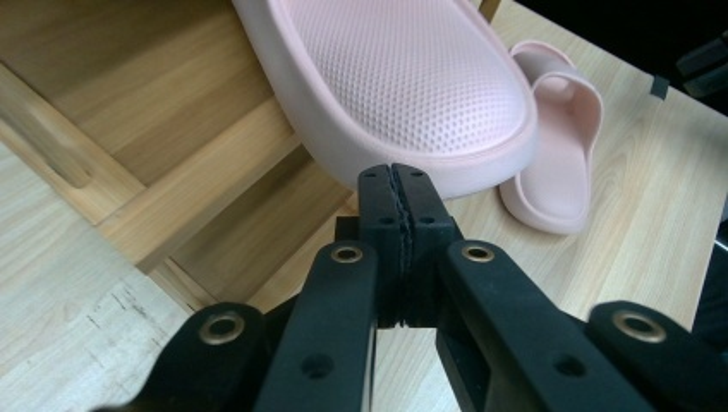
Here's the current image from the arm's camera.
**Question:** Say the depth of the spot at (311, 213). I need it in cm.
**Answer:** 33.8 centimetres

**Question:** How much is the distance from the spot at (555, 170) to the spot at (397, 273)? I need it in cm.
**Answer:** 34.0 centimetres

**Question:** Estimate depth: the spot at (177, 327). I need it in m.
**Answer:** 0.280 metres

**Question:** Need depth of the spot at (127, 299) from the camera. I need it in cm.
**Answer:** 28.4 centimetres

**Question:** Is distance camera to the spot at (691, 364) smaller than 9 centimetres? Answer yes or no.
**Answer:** Yes

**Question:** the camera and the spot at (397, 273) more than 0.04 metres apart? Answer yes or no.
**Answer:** Yes

